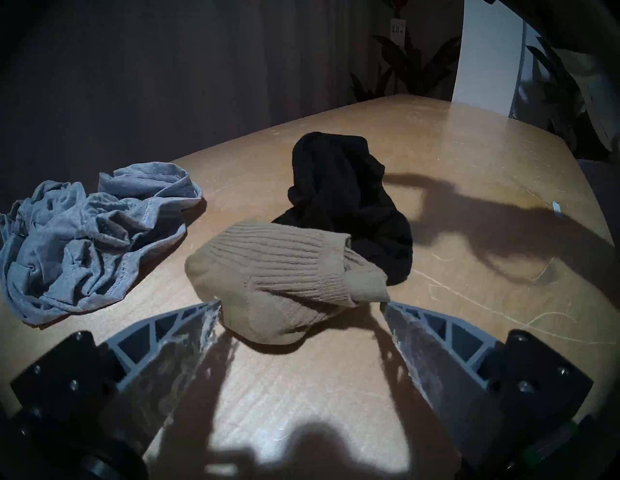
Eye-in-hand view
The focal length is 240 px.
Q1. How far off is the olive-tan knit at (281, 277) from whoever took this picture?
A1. 4.4in

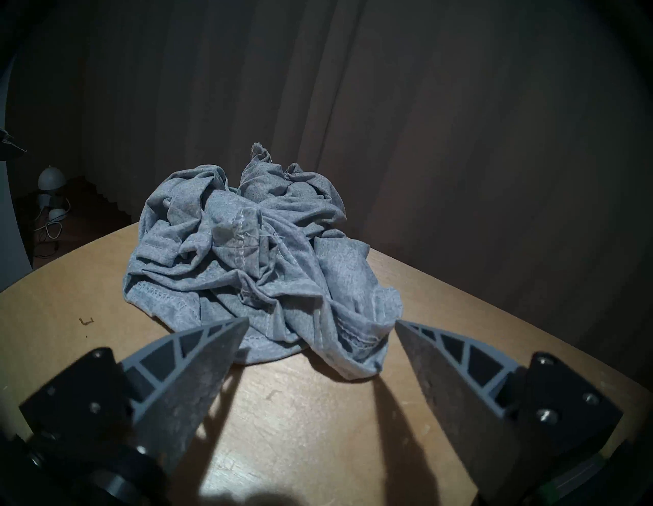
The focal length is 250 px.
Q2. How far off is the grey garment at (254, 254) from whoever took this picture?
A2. 5.7in

